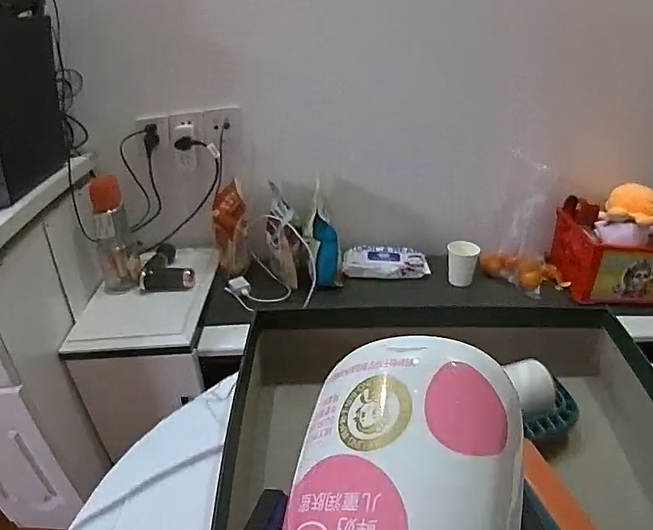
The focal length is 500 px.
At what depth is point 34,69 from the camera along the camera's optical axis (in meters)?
0.838

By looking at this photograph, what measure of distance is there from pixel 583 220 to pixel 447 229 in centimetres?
32.9

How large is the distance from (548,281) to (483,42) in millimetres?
584

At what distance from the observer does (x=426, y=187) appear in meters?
1.128

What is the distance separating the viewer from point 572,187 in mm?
1103

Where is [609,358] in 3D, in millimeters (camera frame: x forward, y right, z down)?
(334, 218, 65)

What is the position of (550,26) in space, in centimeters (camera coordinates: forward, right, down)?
(93.8, 46.5, -56.0)

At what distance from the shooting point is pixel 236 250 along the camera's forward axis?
111.3cm

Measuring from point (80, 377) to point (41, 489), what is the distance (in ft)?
0.880

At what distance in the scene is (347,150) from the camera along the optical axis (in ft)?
3.606

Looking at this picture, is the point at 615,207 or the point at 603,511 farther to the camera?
the point at 615,207

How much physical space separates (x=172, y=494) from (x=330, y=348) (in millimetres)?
152

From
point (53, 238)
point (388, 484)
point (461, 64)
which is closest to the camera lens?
point (388, 484)

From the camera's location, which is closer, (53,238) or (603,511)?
(603,511)

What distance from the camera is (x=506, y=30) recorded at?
0.953 meters

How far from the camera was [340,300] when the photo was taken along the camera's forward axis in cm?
103.8

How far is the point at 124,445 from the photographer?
3.324ft

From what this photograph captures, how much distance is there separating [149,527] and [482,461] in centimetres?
24.7

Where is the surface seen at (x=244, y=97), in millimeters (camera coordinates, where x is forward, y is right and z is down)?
(1050, -186, -376)

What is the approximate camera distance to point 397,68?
101.1cm

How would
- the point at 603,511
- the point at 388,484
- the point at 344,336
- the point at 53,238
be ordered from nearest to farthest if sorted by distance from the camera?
the point at 388,484, the point at 603,511, the point at 344,336, the point at 53,238

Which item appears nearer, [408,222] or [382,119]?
[382,119]

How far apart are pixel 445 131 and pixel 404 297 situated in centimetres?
38.8
